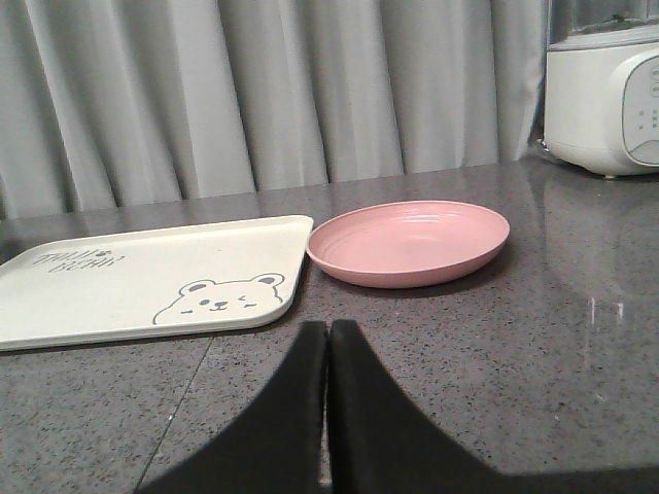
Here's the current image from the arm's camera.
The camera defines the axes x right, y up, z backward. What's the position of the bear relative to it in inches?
[-4.5, -2.5, -18.8]
